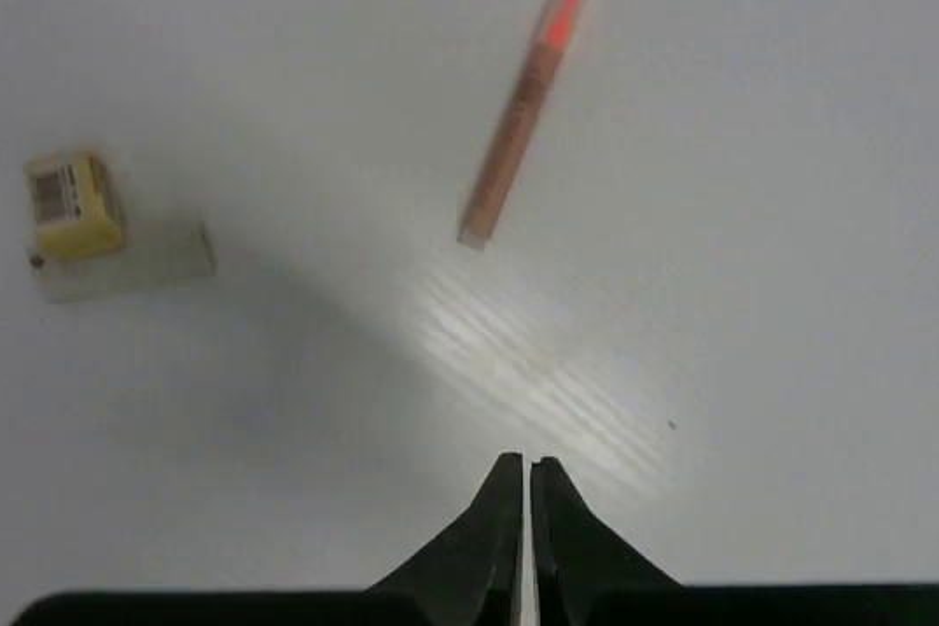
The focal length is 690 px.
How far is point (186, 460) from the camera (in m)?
0.249
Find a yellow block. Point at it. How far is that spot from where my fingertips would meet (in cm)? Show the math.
Where the fingertips would meet: at (526, 469), depth ≈ 14.9 cm
Yellow block: at (77, 215), depth ≈ 21.4 cm
Ahead = object depth - fingertip depth = 21.4 - 14.9 = 6.5 cm
Right of the fingertips ≈ -14.3 cm
Down from the fingertips ≈ -7.0 cm
Distance = √(ahead² + right² + down²) = √(6.5² + (-14.3)² + (-7.0)²) = 17.2 cm
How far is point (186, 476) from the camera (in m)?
0.249
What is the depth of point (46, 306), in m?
0.234
